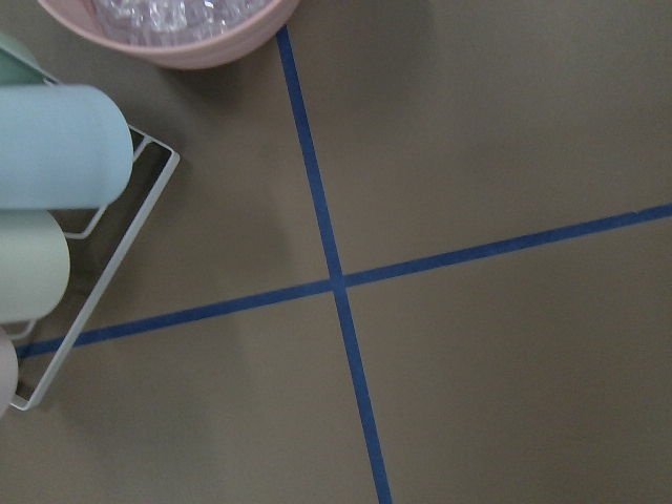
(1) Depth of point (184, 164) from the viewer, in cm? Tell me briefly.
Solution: 38 centimetres, roughly.
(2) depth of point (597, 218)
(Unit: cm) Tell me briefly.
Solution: It's roughly 37 centimetres from the lens.
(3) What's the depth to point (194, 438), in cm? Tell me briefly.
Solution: I'd estimate 37 centimetres.
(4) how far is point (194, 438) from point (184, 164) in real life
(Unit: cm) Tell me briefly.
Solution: ~21 centimetres
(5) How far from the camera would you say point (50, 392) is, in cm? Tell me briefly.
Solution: Maybe 37 centimetres.
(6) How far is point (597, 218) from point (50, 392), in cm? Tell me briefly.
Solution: About 44 centimetres.
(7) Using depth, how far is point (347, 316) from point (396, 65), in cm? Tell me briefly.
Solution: About 20 centimetres.
